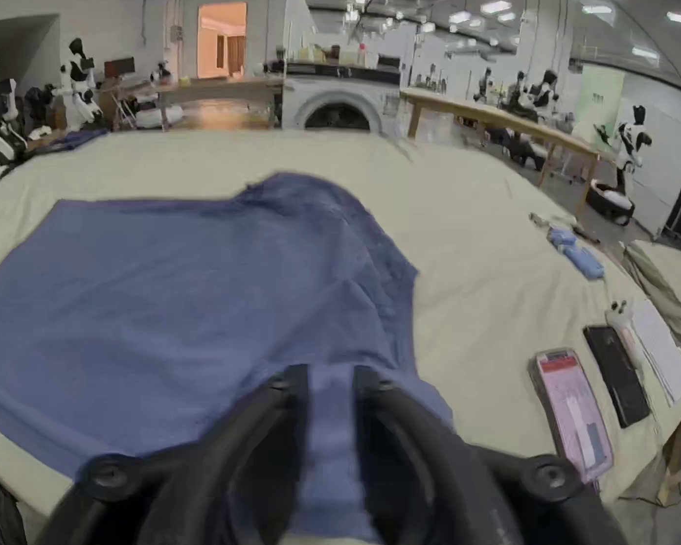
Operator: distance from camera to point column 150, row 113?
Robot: Approximately 2725 mm
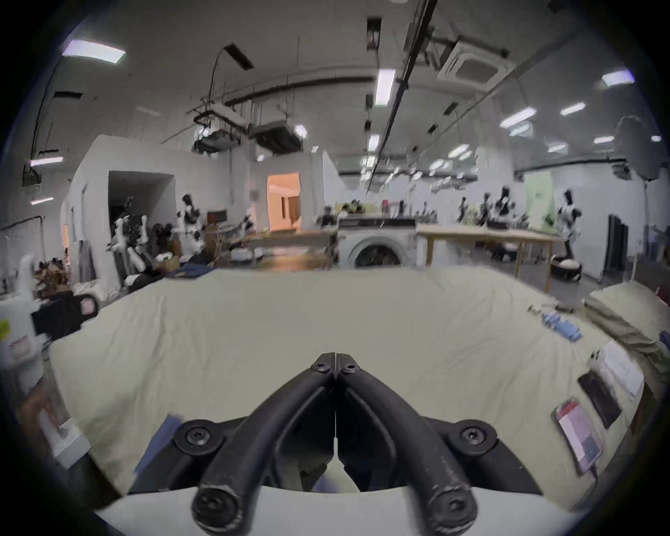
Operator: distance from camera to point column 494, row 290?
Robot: Approximately 612 mm
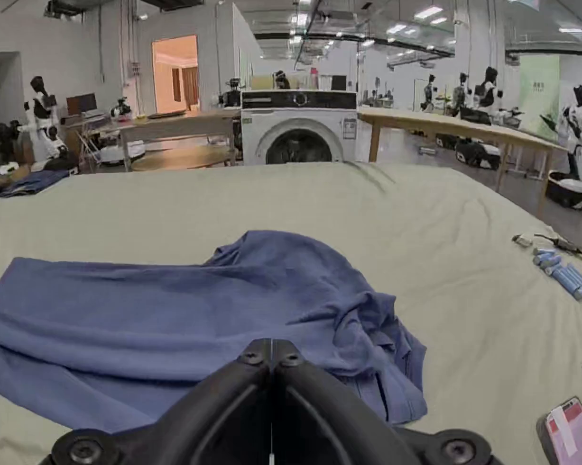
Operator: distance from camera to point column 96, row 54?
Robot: Approximately 3984 mm
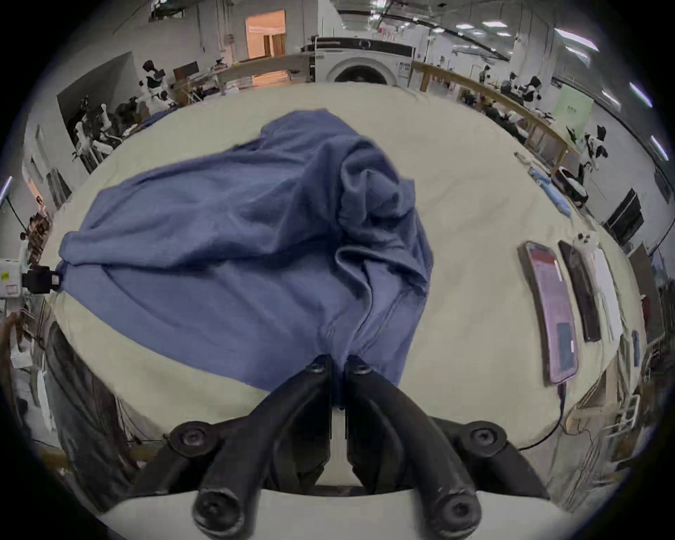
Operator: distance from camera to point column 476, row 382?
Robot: Approximately 110 mm
